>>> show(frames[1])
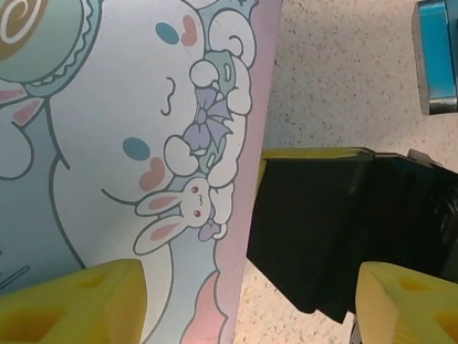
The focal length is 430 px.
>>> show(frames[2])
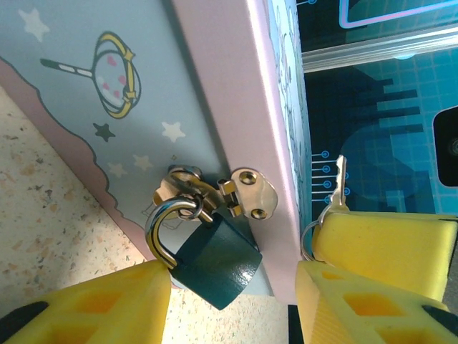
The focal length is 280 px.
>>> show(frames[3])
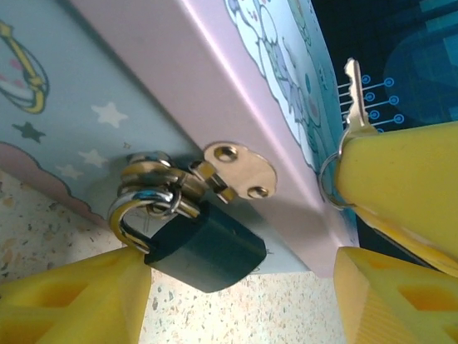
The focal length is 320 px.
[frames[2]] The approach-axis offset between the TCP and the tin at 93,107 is 0.8 cm.
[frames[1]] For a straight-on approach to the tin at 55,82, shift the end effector 4.0 cm left and 4.1 cm up.
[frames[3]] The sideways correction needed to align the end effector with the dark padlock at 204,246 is 0.9 cm left.
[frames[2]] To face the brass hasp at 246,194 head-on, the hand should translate 0.4 cm right and 2.8 cm up.
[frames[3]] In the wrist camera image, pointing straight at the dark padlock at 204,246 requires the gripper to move up.
